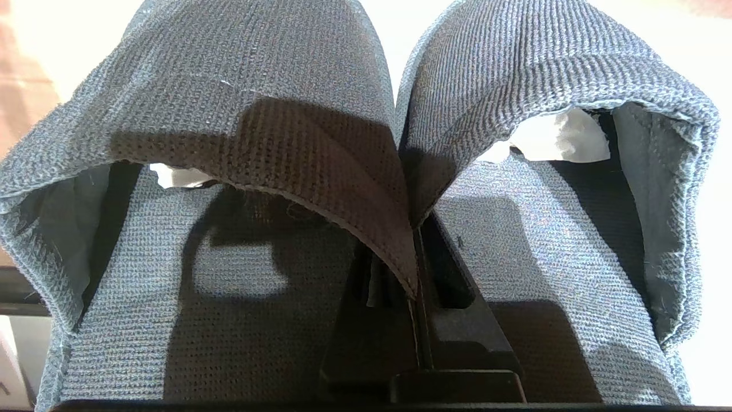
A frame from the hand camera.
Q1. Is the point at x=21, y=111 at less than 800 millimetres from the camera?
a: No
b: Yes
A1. b

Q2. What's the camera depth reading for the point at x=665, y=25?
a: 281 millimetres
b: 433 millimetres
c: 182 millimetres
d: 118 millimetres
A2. b

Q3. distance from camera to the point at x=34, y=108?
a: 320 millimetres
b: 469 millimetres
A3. b

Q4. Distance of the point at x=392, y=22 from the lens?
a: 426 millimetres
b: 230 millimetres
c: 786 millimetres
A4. a

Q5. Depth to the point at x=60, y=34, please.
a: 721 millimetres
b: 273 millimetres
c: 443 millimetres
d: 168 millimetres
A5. c

